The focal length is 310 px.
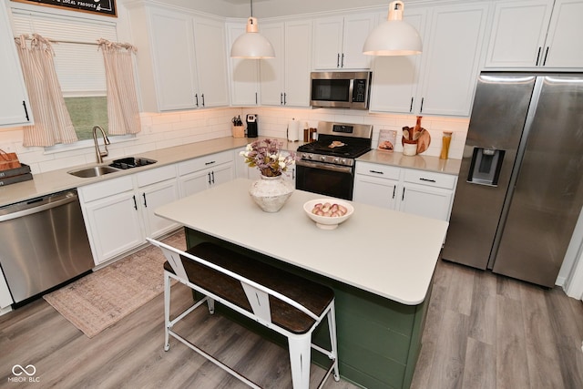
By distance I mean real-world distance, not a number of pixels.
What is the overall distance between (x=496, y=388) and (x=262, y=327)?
4.92ft

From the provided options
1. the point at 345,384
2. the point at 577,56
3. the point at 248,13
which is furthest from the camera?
the point at 248,13

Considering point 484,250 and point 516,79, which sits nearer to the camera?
point 516,79

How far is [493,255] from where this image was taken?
116 inches

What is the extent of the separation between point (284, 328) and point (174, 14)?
3.39 meters

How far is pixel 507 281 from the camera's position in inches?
116

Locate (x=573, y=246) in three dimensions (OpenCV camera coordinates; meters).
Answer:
(2.50, 0.46, 2.76)

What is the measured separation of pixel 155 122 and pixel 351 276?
128 inches

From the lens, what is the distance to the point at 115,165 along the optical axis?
10.7 ft

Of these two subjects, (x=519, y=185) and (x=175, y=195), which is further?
(x=175, y=195)

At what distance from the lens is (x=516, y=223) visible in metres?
2.77

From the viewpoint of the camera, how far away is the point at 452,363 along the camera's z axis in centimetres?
206

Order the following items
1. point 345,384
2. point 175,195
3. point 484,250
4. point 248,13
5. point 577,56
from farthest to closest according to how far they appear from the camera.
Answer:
point 248,13, point 175,195, point 484,250, point 577,56, point 345,384

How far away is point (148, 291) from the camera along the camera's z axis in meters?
2.72

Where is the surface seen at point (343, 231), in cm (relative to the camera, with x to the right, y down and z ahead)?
(32, 22, 187)

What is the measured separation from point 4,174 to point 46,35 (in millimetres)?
1264

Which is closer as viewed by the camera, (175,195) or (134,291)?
(134,291)

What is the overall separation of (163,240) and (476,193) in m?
3.31

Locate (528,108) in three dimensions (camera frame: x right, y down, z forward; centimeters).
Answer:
(191, -69, 251)

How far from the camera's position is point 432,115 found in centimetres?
324

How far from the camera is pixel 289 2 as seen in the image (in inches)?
157

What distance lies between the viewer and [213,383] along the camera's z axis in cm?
191

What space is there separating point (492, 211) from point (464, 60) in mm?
1448
